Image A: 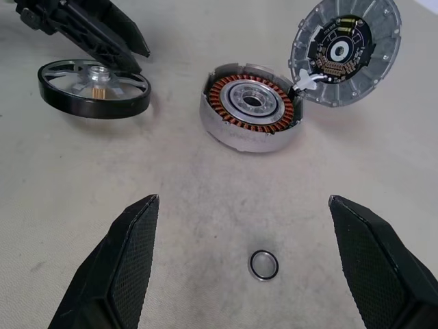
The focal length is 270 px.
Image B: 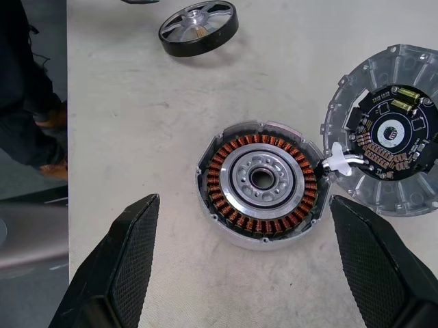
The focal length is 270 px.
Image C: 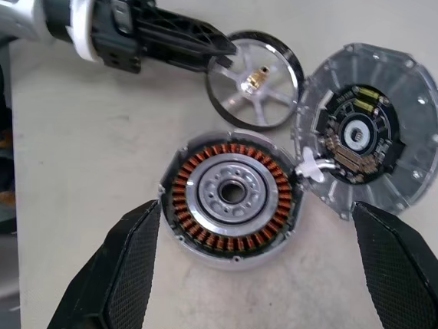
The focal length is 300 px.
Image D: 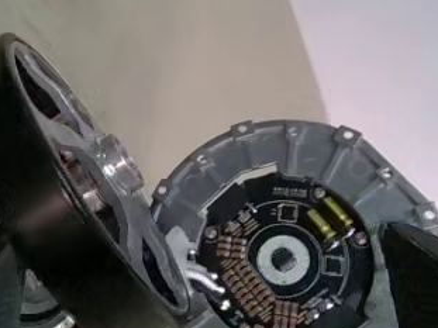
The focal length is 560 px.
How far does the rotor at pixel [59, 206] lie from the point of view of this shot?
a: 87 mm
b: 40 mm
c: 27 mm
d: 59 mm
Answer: a
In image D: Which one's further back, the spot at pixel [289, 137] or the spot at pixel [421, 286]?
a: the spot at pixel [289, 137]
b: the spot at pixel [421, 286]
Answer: a
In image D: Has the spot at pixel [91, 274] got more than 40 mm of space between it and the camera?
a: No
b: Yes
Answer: b
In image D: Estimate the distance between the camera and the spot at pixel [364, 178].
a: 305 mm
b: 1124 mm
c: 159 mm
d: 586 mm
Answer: c
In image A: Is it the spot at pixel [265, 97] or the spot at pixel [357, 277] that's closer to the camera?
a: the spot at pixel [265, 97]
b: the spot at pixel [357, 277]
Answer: b
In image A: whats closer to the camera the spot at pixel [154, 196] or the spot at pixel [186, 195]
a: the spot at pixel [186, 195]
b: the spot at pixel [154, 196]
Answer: b
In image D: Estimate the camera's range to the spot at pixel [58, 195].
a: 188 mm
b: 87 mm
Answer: b
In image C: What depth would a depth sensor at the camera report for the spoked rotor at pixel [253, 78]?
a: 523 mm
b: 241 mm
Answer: b
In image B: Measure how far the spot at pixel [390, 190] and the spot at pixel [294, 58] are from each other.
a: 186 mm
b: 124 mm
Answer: a
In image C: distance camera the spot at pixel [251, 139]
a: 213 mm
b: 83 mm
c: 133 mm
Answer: a
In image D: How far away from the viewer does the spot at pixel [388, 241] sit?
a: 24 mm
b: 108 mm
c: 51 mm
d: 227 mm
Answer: b
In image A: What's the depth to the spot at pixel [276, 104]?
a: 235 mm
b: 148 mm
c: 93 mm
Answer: a
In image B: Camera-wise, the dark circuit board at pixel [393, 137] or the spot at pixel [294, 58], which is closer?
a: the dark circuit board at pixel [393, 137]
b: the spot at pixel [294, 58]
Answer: a
